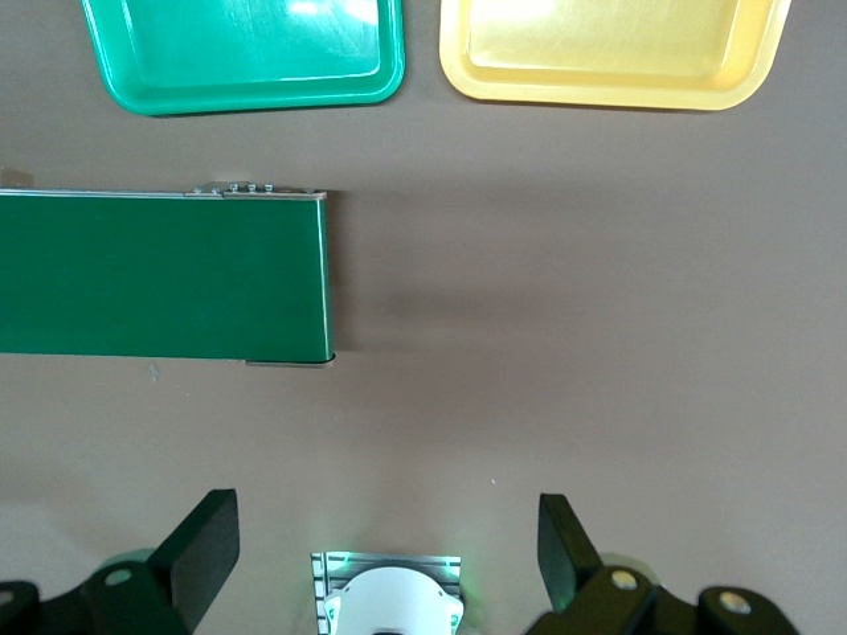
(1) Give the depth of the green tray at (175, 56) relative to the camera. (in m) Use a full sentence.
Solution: The distance from the camera to the green tray at (175, 56) is 0.436 m.
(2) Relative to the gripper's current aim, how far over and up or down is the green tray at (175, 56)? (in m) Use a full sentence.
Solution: To center the green tray at (175, 56) on the tool axis, the gripper moves 0.202 m to the left and 0.253 m up.
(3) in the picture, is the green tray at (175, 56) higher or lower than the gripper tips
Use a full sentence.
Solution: The green tray at (175, 56) is higher in the picture.
